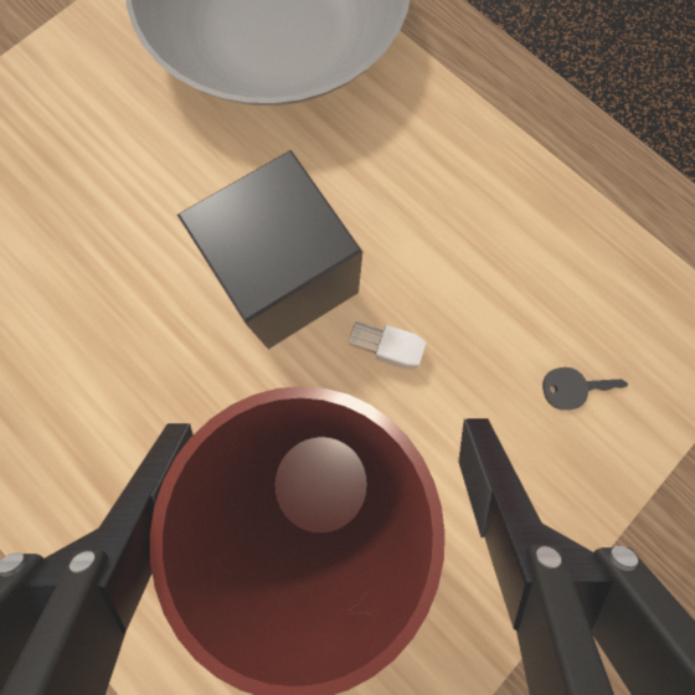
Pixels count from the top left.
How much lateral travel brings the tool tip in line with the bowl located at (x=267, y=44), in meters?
About 0.04 m to the left.

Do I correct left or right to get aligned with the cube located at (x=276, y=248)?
Hmm, left.

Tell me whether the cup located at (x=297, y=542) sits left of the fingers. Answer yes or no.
yes

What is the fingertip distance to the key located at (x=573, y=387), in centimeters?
Approximately 15 cm.

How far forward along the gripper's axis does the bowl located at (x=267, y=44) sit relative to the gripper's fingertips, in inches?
Looks like 8 in.

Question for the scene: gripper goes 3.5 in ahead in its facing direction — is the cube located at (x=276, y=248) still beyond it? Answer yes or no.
no

